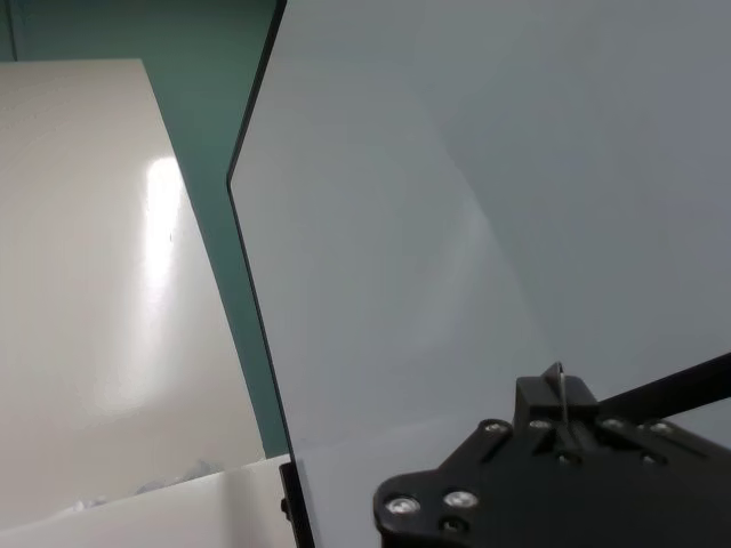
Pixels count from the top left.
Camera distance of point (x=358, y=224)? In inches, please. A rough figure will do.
It's about 23 in away.
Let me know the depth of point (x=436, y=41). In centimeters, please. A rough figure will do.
I'd say 43 cm.
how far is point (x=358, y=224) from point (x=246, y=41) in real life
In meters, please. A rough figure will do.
roughly 1.63 m
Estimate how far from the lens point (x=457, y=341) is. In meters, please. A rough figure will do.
0.45 m.
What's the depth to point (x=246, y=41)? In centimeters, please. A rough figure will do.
202 cm from the camera.
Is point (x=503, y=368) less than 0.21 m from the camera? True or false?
false
